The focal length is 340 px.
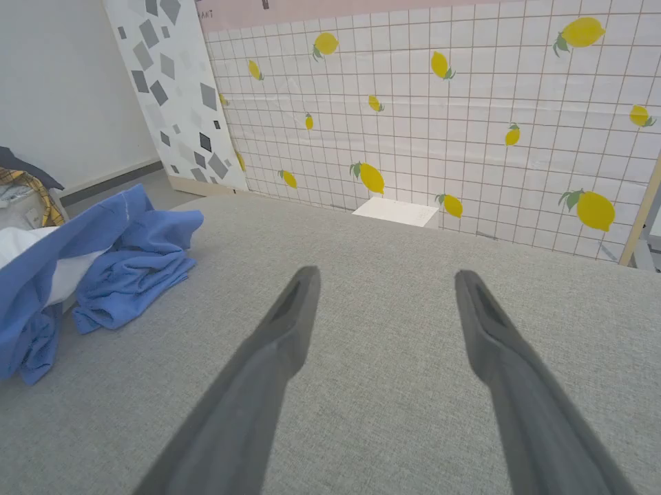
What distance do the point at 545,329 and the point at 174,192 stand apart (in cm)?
167.9

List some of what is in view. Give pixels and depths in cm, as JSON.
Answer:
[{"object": "garment", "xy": [37, 288], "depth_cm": 28.0}]

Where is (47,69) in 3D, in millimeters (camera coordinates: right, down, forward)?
(-1180, -745, 1520)

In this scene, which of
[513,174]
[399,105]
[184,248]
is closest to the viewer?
[184,248]

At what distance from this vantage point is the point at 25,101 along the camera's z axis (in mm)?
1503

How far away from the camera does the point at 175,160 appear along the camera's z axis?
153.1 cm

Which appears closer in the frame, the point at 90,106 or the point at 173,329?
the point at 173,329

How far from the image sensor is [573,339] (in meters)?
0.235

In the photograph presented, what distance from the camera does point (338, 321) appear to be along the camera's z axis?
0.288m

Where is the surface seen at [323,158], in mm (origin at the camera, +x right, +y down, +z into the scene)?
(-17, -270, 1047)

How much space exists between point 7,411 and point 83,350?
61mm

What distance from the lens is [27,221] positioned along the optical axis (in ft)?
3.956

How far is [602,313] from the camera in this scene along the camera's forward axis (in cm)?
25.2

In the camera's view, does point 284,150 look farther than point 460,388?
Yes

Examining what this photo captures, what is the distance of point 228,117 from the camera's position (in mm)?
1204

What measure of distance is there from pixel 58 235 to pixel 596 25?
2.642 ft

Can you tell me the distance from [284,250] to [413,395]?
233 millimetres

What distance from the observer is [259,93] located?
1067 mm
